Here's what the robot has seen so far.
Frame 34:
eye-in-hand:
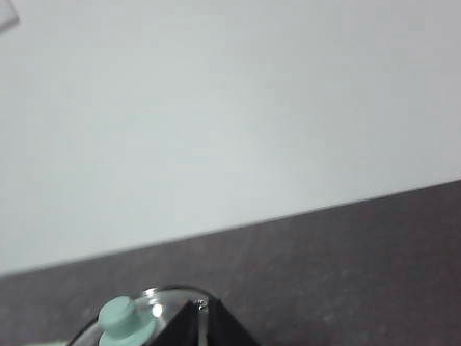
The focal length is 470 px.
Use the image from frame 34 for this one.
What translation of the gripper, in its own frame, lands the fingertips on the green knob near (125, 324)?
Left 6cm, down 14cm, forward 20cm
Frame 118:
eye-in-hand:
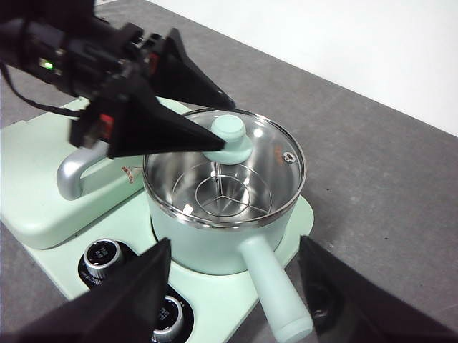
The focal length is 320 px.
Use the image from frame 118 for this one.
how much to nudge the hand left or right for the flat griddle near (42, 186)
Left 20cm
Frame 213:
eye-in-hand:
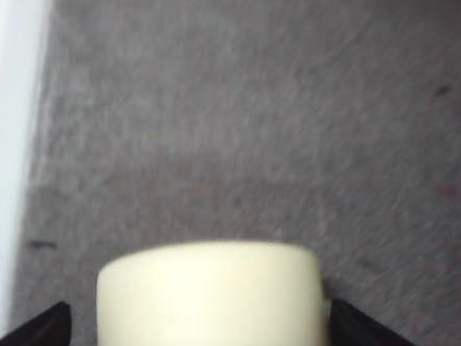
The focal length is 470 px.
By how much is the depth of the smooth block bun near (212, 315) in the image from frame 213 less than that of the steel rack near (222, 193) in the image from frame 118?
25cm
